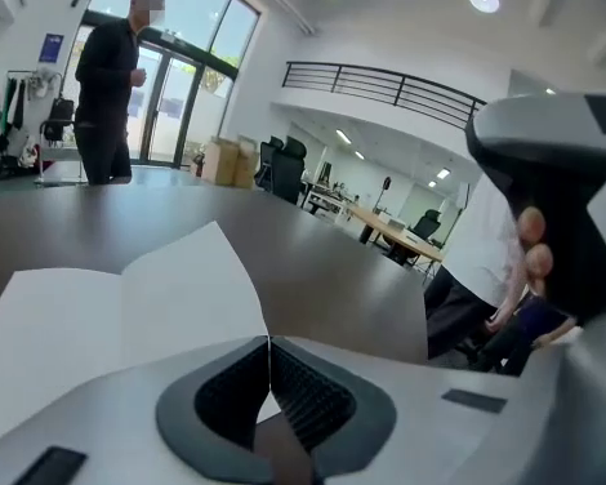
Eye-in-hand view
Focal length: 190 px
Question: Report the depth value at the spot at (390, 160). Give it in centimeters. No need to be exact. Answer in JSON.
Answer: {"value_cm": 593}

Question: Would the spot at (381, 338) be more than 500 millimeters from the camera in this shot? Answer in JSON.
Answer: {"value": false}

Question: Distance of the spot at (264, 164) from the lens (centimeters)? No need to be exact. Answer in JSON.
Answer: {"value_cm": 281}

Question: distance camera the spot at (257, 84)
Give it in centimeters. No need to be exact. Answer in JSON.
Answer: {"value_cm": 406}

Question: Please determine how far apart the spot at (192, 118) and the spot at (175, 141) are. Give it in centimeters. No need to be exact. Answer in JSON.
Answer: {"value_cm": 67}

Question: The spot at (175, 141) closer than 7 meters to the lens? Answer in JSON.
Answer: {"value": true}

